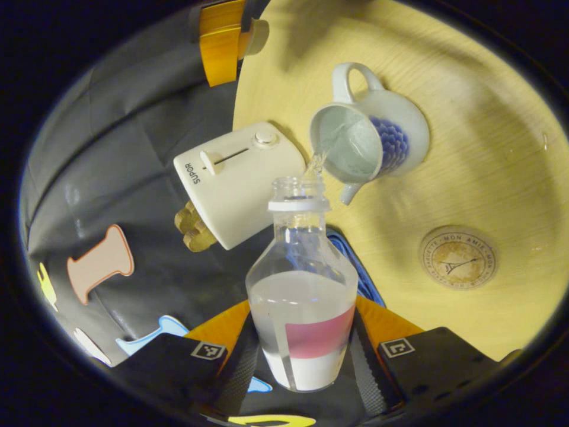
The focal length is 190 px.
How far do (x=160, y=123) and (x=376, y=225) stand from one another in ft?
2.12

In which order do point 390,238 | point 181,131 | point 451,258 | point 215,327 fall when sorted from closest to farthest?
point 215,327 < point 451,258 < point 390,238 < point 181,131

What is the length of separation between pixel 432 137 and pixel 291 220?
14.4 cm

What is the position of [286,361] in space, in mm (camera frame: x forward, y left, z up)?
(82, 1, -102)

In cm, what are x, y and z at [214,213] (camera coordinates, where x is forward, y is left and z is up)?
(25.9, 10.1, 0.0)

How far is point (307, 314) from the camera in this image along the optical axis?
0.08m

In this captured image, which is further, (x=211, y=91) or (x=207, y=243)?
(x=211, y=91)

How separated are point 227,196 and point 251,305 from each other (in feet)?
0.67

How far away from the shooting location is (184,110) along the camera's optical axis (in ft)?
1.51

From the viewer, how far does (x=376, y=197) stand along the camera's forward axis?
0.20 m

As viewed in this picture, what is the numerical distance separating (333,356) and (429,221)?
0.17 meters

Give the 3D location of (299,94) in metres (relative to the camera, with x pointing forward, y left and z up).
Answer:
(0.206, -0.016, 0.180)

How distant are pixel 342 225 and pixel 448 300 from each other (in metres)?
0.22

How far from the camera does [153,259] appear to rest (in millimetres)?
387

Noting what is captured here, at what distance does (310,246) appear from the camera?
0.309ft

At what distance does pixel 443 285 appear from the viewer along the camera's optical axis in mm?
167

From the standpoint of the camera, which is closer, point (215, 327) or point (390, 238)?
point (215, 327)

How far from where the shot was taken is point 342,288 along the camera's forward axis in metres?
0.09

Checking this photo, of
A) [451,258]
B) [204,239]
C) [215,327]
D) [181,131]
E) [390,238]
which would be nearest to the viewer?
[215,327]

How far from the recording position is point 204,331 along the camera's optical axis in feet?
0.28

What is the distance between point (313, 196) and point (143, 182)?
0.52 metres

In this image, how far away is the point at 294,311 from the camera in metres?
0.08

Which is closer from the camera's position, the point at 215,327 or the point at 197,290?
the point at 215,327
